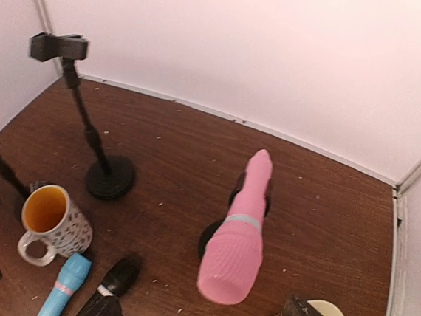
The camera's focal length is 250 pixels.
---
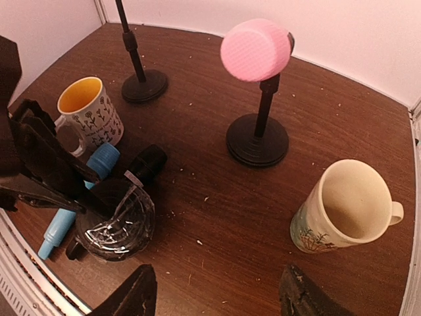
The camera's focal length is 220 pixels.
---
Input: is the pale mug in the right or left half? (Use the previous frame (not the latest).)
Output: left
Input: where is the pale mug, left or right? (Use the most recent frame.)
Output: left
